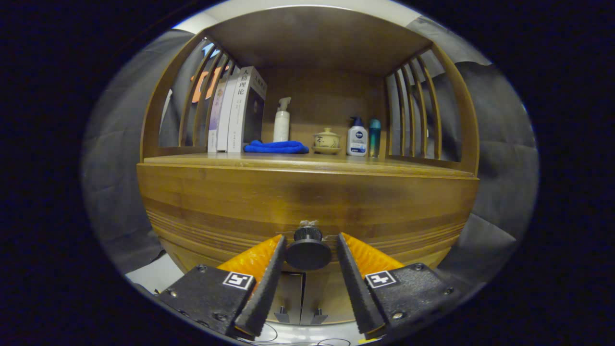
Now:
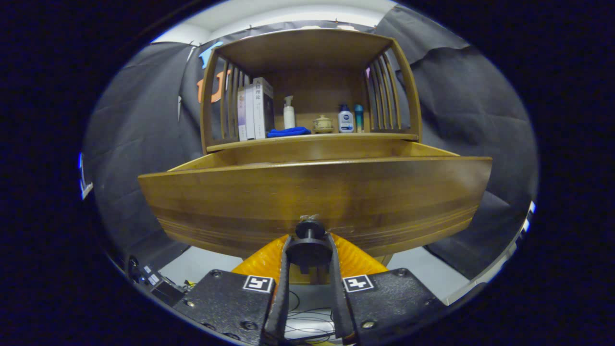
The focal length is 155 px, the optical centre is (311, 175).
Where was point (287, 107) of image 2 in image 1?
[281, 113]
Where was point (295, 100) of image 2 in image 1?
[293, 105]
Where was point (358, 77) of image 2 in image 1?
[380, 83]
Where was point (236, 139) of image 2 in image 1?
[203, 149]
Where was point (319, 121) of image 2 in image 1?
[322, 137]
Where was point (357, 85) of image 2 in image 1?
[377, 95]
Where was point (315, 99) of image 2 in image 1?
[320, 106]
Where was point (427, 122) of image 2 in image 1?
[444, 148]
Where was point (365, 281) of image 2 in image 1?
on the gripper
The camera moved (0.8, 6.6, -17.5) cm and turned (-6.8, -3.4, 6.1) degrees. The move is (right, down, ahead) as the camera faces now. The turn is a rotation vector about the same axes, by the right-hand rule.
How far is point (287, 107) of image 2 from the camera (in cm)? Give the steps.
Match in image 1: (281, 113)
Lens distortion: too large to triangulate
Estimated depth ≈ 56.1 cm
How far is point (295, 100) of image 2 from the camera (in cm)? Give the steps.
Match in image 1: (293, 105)
Lens distortion: too large to triangulate
Estimated depth ≈ 59.0 cm
